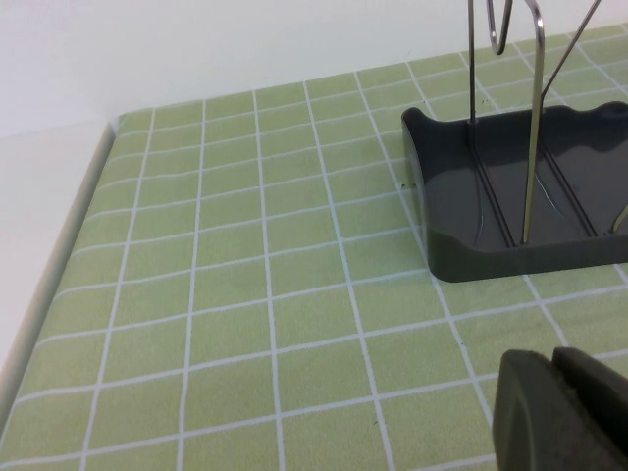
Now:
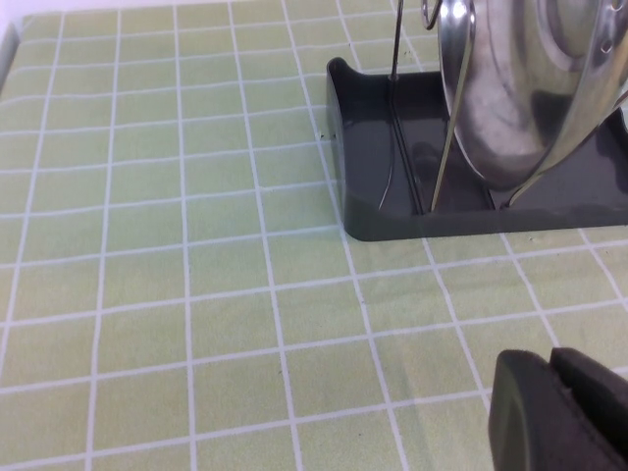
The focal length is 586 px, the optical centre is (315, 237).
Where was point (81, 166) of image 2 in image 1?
[170, 235]
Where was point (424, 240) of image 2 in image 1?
[525, 277]
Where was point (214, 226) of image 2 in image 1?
[298, 279]
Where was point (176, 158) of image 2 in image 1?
[258, 220]
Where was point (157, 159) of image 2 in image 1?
[240, 222]
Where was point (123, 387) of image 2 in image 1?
[210, 444]
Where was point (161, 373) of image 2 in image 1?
[249, 428]
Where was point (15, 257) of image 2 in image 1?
[107, 322]
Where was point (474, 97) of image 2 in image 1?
moved
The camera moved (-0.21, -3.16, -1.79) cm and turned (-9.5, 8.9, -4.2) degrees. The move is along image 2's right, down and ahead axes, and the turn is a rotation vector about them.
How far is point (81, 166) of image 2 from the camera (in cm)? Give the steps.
Match in image 1: (170, 235)
Lens distortion: small
Without the rotation = (170, 235) rotated by (9.5, -8.9, 4.2) degrees = (70, 119)
Parallax in y = 119 - 166 = -47 px
Pixels from centre = 119 - 237 = -118 px
Depth = (focal length * move down - pixels from centre * move ahead) / parallax = (586 * (-3.16) - (-118) * (-1.79)) / (-47) = (-1851.76 - 211.22) / (-47) = -2062.98 / (-47) = 43.9 cm
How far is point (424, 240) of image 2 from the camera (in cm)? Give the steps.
Match in image 1: (525, 277)
Lens distortion: small
Without the rotation = (525, 277) rotated by (9.5, -8.9, 4.2) degrees = (427, 191)
Parallax in y = 191 - 240 = -49 px
Pixels from centre = 191 - 237 = -46 px
Depth = (focal length * move down - pixels from centre * move ahead) / parallax = (586 * (-3.16) - (-46) * (-1.79)) / (-49) = (-1851.76 - 82.34) / (-49) = -1934.1 / (-49) = 39.5 cm
